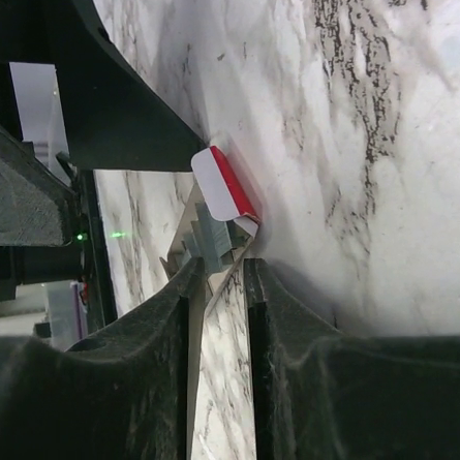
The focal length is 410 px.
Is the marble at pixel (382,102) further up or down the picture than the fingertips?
up
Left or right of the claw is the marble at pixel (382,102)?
right
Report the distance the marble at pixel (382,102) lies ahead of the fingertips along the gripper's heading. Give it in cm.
~0.6 centimetres
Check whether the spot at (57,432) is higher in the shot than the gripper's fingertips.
no
